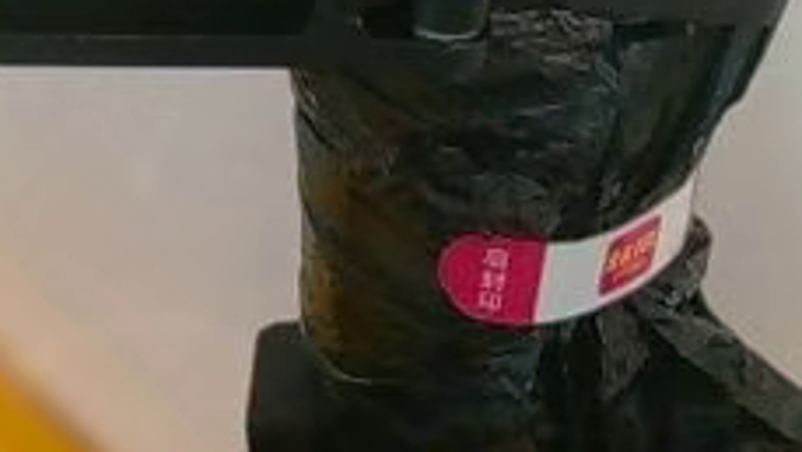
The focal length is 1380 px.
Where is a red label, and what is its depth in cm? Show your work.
Pixel: (551, 268)
Opposite edges: (445, 295), (686, 235)
Apparent span = √((686 − 445)² + (295 − 235)²) = 248 px
Actual span ≈ 2.7 cm
Depth = focal length × actual span / apparent span = 1380 × 2.7 / 248 = 15.0 cm
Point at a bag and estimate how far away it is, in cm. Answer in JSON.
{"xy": [499, 141], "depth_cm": 13.3}
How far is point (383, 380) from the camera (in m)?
0.150
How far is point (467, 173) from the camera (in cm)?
13.5
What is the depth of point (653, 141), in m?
0.137
